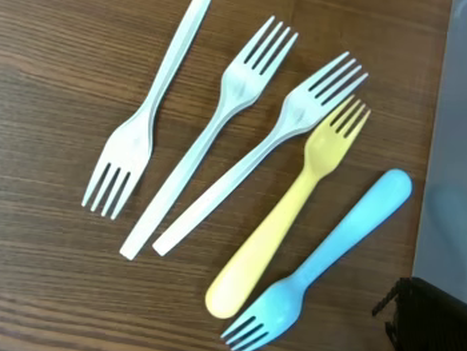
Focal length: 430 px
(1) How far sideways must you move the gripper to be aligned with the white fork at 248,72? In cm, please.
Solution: 3.7 cm right
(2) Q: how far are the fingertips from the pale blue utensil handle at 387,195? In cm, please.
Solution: Roughly 22.1 cm
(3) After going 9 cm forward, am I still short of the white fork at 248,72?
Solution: Yes
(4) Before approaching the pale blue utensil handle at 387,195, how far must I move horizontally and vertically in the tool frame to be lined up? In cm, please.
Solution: 12.6 cm right, then 7.8 cm down
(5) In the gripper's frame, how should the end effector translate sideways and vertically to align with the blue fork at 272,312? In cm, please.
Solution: 4.8 cm right, then 12.4 cm down
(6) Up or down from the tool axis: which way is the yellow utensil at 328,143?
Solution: Down
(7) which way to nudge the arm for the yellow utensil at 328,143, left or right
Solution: Right
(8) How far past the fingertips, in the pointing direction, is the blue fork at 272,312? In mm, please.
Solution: Roughly 110 mm
